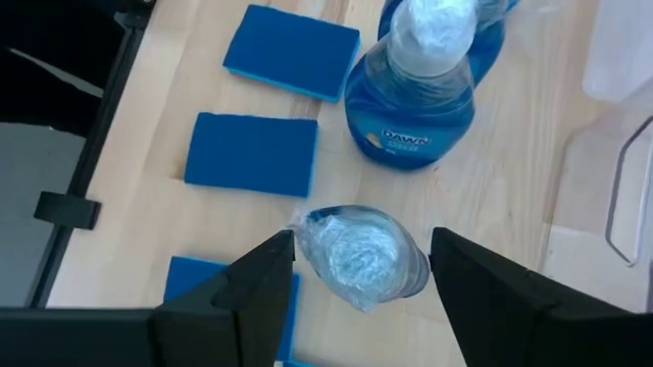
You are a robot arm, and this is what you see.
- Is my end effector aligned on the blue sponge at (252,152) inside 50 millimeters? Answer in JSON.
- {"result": false}
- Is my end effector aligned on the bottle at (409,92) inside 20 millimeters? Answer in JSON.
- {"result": false}
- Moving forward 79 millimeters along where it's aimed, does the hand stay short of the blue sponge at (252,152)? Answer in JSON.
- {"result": true}
